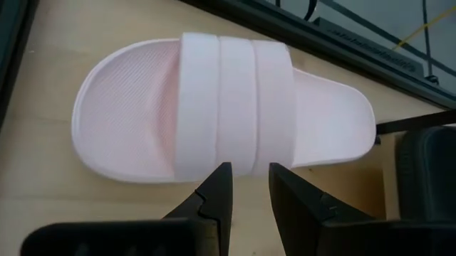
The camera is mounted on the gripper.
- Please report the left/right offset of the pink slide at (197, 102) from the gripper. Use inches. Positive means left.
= +1.1
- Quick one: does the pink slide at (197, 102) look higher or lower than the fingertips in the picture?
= higher
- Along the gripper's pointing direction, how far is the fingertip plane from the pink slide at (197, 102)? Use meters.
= 0.033
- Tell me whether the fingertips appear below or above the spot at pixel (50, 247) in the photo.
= above
